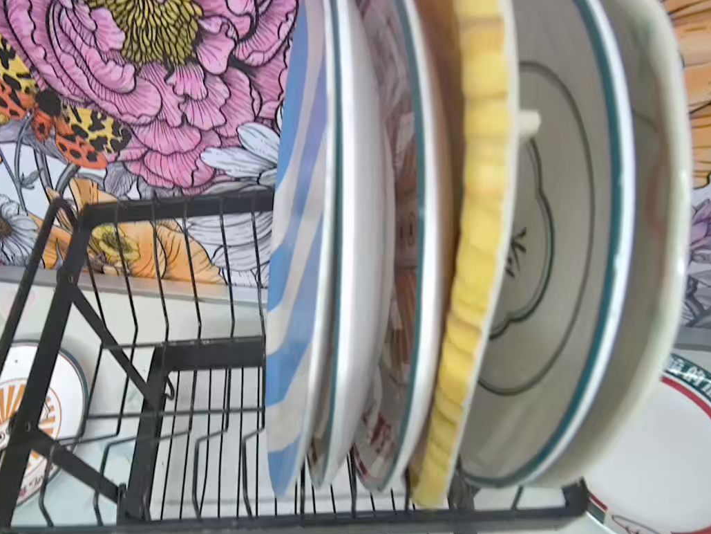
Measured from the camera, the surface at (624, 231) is 5.1in away.
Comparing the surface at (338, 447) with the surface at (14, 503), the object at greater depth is the surface at (14, 503).
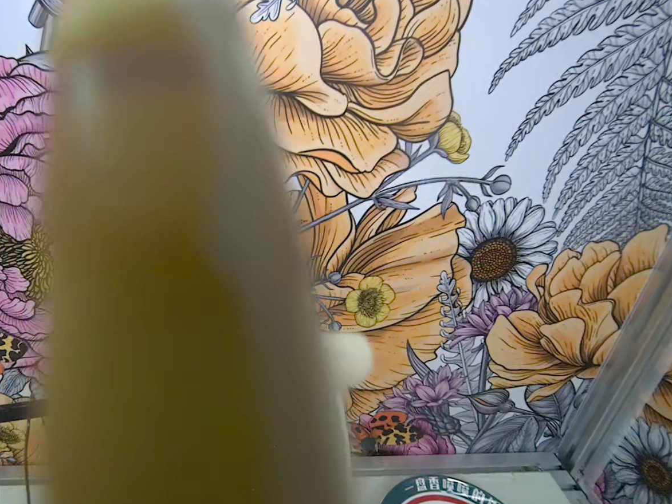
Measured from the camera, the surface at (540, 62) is 15.9in away.
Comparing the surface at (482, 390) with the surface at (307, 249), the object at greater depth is the surface at (482, 390).
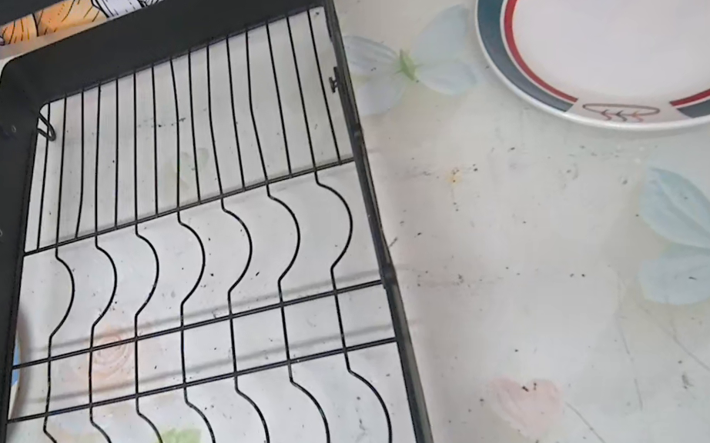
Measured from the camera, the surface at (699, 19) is 16.1in away.
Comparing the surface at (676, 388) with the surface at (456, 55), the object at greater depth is the surface at (456, 55).
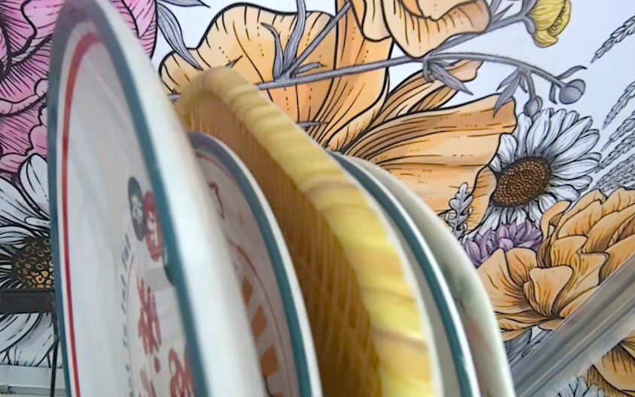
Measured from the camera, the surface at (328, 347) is 4.3in away.
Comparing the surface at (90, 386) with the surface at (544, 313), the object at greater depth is the surface at (544, 313).
